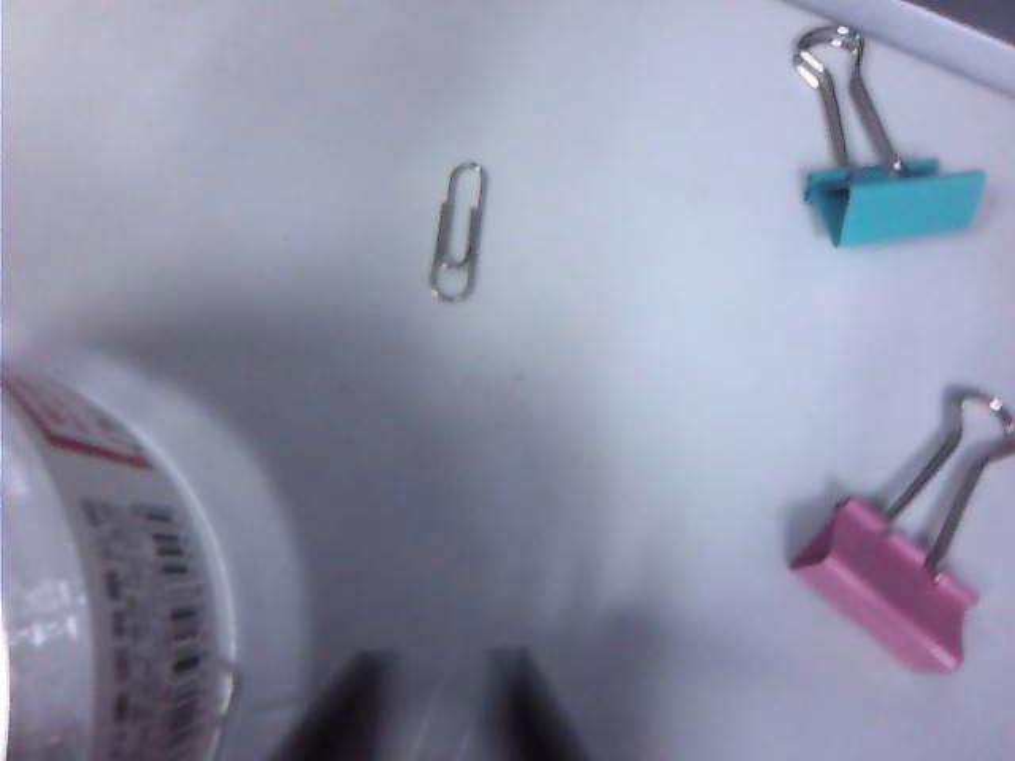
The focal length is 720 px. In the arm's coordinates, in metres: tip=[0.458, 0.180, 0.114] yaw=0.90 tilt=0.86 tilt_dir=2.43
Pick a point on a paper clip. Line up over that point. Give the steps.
Paper clip: at (457, 230)
Going straight down, the gripper lands at: (455, 649)
Gap right in the picture ≈ -0.004 m
Gap up in the picture ≈ 0.074 m
Picture right, in the arm's axes = (cos(yaw), sin(yaw)) = (cos(0.90), sin(0.90)) = (0.622, 0.783)
Picture up, in the arm's axes = (-sin(yaw), cos(yaw)) = (-0.783, 0.622)
Move = gap right × picture right + gap up × picture up = -0.004 × (0.622, 0.783) + 0.074 × (-0.783, 0.622) = (-0.060, 0.043) m
New position = tip + move = (0.458, 0.180) + (-0.060, 0.043) = (0.398, 0.223) m
Length of the move = √((-0.060)² + 0.043²) = 0.074 m
Lined up to begin with (within 0.02 m)? 0.074 ≥ 0.02, so no
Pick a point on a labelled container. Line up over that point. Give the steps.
Labelled container: at (95, 587)
Going straight down, the gripper lands at: (455, 649)
Gap right in the picture ≈ -0.036 m
Gap up in the picture ≈ 0.007 m
Picture right, in the arm's axes = (cos(yaw), sin(yaw)) = (cos(0.90), sin(0.90)) = (0.622, 0.783)
Picture up, in the arm's axes = (-sin(yaw), cos(yaw)) = (-0.783, 0.622)
Move = gap right × picture right + gap up × picture up = -0.036 × (0.622, 0.783) + 0.007 × (-0.783, 0.622) = (-0.028, -0.024) m
New position = tip + move = (0.458, 0.180) + (-0.028, -0.024) = (0.430, 0.156) m
Length of the move = √((-0.028)² + (-0.024)²) = 0.037 m
Lined up to begin with (within 0.02 m)? 0.037 ≥ 0.02, so no
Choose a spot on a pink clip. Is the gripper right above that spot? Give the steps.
Pink clip: at (888, 579)
Going straight down, the gripper lands at: (455, 649)
Gap right in the picture ≈ 0.068 m
Gap up in the picture ≈ 0.012 m
Picture right, in the arm's axes = (cos(yaw), sin(yaw)) = (cos(0.90), sin(0.90)) = (0.622, 0.783)
Picture up, in the arm's axes = (-sin(yaw), cos(yaw)) = (-0.783, 0.622)
Move = gap right × picture right + gap up × picture up = 0.068 × (0.622, 0.783) + 0.012 × (-0.783, 0.622) = (0.033, 0.061) m
New position = tip + move = (0.458, 0.180) + (0.033, 0.061) = (0.491, 0.241) m
Length of the move = √(0.033² + 0.061²) = 0.069 m
Lined up (within 0.02 m)? 0.069 ≥ 0.02, so no
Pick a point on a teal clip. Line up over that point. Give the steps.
Teal clip: at (888, 198)
Going straight down, the gripper lands at: (455, 649)
Gap right in the picture ≈ 0.073 m
Gap up in the picture ≈ 0.077 m
Picture right, in the arm's axes = (cos(yaw), sin(yaw)) = (cos(0.90), sin(0.90)) = (0.622, 0.783)
Picture up, in the arm's axes = (-sin(yaw), cos(yaw)) = (-0.783, 0.622)
Move = gap right × picture right + gap up × picture up = 0.073 × (0.622, 0.783) + 0.077 × (-0.783, 0.622) = (-0.015, 0.105) m
New position = tip + move = (0.458, 0.180) + (-0.015, 0.105) = (0.443, 0.285) m
Length of the move = √((-0.015)² + 0.105²) = 0.106 m
Lined up to begin with (within 0.02 m)? 0.106 ≥ 0.02, so no
